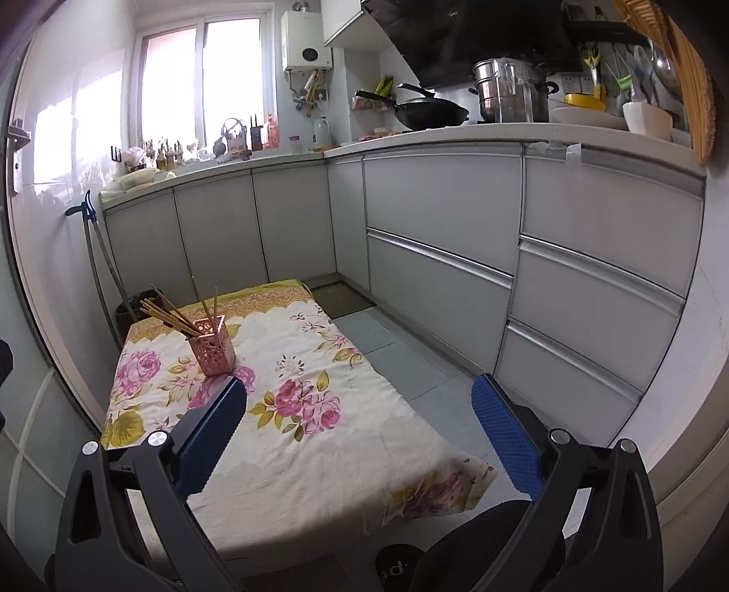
[INFO] the black round wok seen at (431, 114)/the white counter seen at (456, 132) farther from lens: the black round wok
[INFO] camera-to-point at (251, 448) distance: 14.4 in
[INFO] the point at (418, 178) distance from lens: 32.6 in
[INFO] the point at (311, 269) distance from the point at (575, 271): 52.9 in
[INFO] depth to the point at (568, 417): 20.9 in
[INFO] distance camera to the point at (197, 150): 58.6 in
